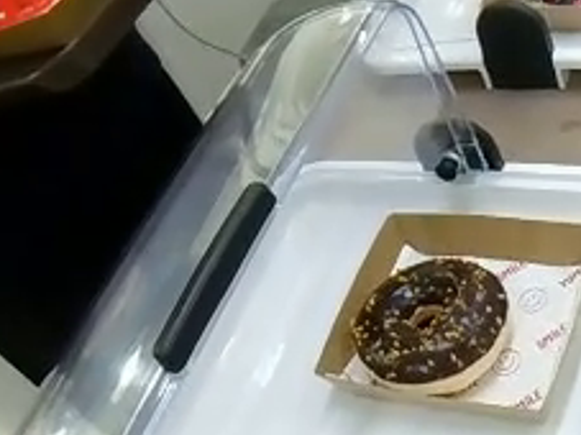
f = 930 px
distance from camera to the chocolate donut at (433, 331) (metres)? Approx. 0.516 m.
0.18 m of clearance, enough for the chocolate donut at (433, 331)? Yes.
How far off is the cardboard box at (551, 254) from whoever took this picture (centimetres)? Approx. 55.6 cm.
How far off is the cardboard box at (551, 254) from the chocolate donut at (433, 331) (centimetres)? Approx. 9.9 cm.
